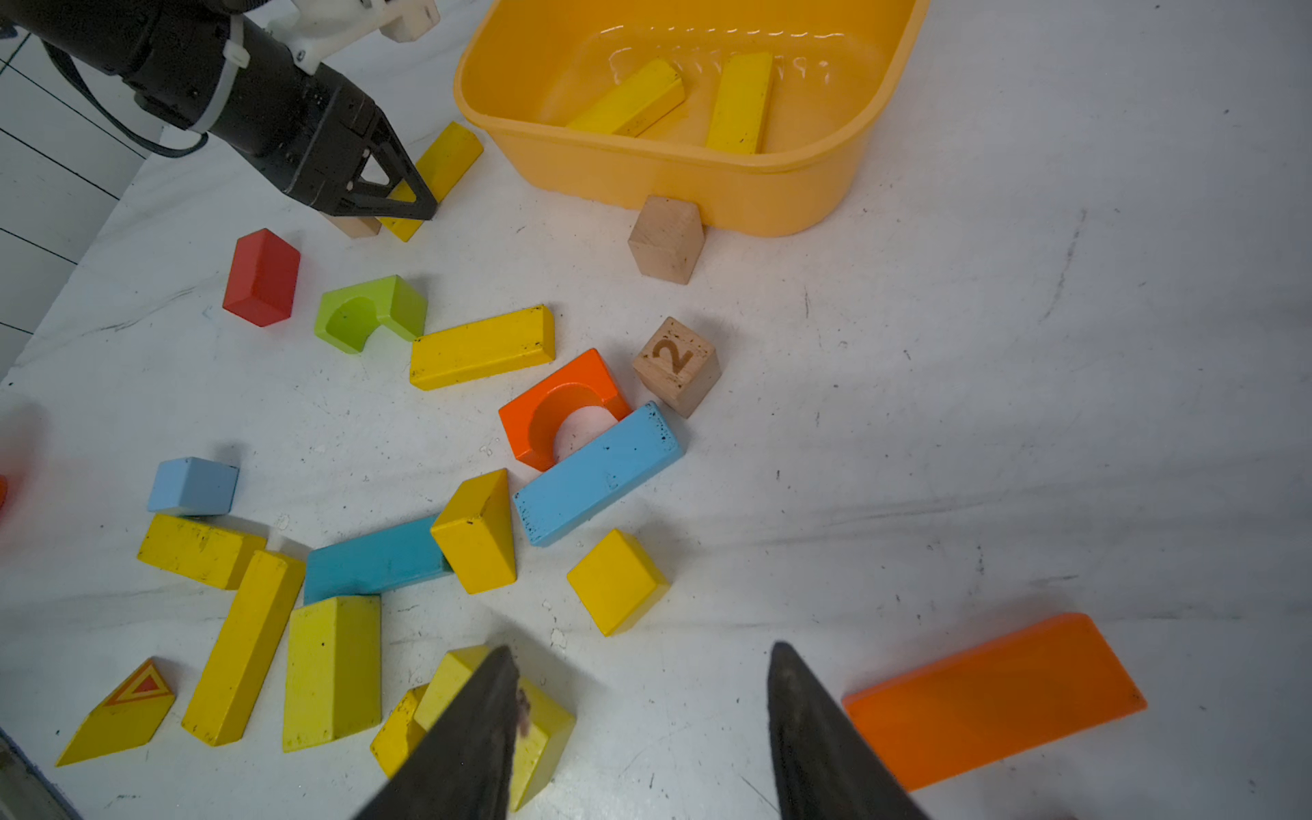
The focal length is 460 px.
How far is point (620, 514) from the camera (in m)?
0.233
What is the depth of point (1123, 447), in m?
0.184
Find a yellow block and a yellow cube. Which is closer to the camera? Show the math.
Yellow block: at (234, 673), depth ≈ 25.0 cm
Yellow cube: at (617, 582), depth ≈ 19.4 cm
Compare the depths: 19.4 < 25.0
Closer: yellow cube
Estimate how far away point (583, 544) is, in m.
0.234
